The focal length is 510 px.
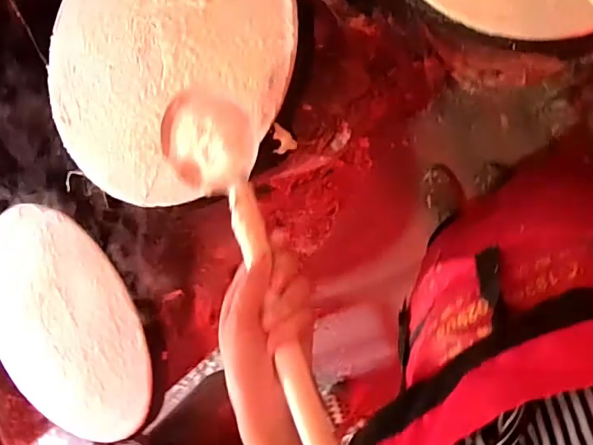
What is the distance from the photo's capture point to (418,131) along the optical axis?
131.4 cm

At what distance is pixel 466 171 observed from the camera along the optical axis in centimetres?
131.9

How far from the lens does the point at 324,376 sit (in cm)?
150.2

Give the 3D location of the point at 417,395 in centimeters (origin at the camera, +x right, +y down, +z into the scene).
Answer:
(7.1, 11.3, 30.6)

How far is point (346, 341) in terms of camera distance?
1.497 metres

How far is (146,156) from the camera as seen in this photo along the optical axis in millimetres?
605

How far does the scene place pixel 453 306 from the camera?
48.5 centimetres

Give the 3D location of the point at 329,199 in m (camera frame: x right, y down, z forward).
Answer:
(0.093, -0.064, 1.401)

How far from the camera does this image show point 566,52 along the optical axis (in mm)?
476

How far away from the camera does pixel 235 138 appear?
1.452 ft

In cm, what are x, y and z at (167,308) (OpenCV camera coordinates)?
(-20.1, 13.4, 75.4)

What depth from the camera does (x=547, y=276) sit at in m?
0.417
